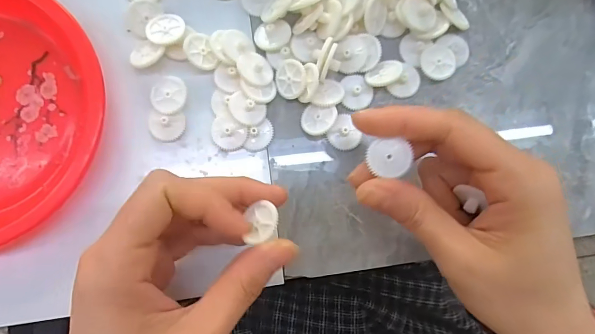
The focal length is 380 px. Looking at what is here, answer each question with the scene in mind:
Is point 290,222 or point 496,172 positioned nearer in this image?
point 496,172

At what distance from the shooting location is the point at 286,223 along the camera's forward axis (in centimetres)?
22.0

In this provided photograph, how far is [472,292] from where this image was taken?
17.1cm

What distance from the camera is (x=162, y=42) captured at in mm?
215

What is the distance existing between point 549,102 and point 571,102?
0.049 feet

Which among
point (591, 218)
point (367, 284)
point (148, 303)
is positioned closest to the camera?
point (148, 303)

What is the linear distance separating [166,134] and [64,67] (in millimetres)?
72

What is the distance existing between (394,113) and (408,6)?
0.089 metres

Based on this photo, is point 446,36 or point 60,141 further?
point 446,36

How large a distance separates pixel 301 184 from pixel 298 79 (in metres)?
0.061

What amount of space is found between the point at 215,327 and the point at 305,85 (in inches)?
5.26

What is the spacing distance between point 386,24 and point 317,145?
87mm

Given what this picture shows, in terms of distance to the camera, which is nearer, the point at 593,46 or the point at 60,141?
the point at 60,141

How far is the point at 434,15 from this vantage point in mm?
225

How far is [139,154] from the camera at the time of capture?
21.8 centimetres

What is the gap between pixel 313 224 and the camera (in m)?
0.222

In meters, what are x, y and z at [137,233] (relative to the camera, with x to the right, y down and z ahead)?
(-0.063, 0.026, 0.147)

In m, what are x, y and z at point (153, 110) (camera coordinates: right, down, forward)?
(-0.084, -0.033, 0.218)

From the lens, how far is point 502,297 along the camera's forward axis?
165 mm

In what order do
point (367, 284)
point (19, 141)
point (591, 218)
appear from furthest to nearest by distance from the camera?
point (367, 284) → point (591, 218) → point (19, 141)

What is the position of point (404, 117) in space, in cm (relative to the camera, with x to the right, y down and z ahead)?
(4.8, -2.2, 17.0)

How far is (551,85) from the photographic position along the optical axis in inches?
9.40

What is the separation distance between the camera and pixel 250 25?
0.232 m
